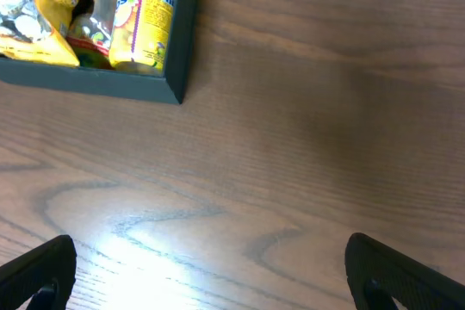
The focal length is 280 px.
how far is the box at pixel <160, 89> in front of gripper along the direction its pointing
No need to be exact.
184 mm
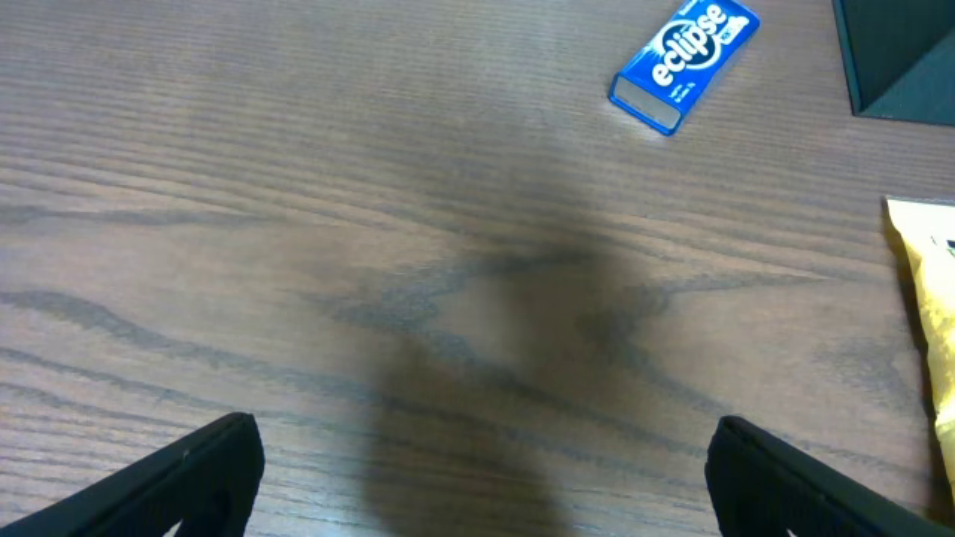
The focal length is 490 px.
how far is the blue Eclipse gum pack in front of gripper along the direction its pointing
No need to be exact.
170 mm
